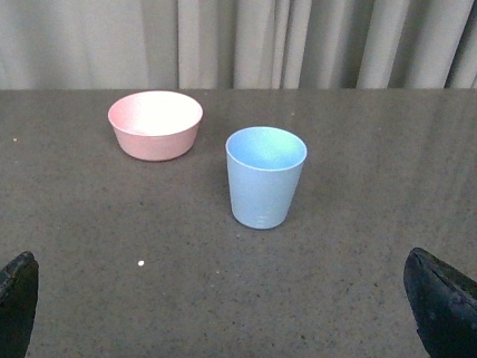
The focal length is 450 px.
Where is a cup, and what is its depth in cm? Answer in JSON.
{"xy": [265, 156], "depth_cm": 47.2}
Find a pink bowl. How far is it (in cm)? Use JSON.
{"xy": [154, 123], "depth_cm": 63.8}
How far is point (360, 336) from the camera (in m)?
0.350
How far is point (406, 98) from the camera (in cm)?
73.7
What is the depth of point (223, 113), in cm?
69.3
